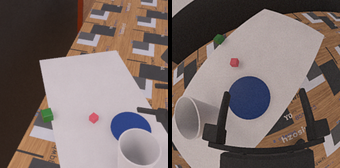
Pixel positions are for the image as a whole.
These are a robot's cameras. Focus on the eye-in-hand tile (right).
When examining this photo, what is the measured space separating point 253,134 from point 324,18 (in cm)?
51.5

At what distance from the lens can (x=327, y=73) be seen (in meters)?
0.182

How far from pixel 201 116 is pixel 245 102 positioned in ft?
0.327

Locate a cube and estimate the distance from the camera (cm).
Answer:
(234, 62), 20.5 cm

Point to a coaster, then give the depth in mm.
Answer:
(249,97), 191 mm

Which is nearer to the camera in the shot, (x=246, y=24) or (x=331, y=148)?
(x=331, y=148)

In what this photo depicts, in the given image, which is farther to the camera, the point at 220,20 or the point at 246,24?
the point at 220,20

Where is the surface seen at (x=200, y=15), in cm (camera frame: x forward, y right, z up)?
(32.4, -32.2, 37.6)

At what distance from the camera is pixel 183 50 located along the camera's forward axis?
1.522 feet

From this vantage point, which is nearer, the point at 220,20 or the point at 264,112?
the point at 264,112

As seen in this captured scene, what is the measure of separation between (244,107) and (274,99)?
0.067m

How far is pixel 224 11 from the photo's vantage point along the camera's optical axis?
375mm

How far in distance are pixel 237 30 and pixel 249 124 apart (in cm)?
28.6

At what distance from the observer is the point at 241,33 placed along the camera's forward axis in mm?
252

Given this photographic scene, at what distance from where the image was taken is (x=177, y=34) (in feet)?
1.103

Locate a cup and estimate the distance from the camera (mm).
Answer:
(190, 116), 149 mm

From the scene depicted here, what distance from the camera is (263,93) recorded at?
0.189m

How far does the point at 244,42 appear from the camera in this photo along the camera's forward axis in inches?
9.41

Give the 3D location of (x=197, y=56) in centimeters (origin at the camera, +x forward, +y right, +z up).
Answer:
(26.1, -21.4, 9.6)

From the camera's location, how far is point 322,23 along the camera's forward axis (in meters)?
0.230
